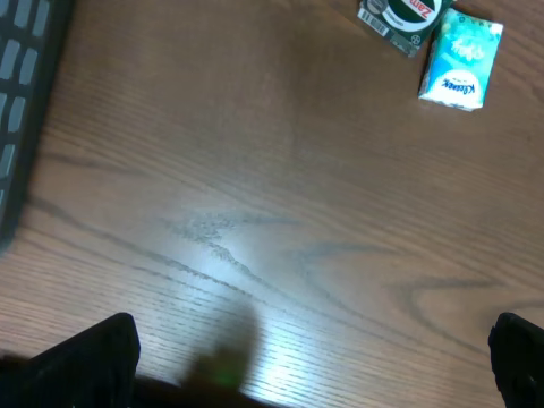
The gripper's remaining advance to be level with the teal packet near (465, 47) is 27 centimetres.
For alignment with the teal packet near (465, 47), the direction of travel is right.
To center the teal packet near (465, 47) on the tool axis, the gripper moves 13 centimetres to the right and 6 centimetres up.
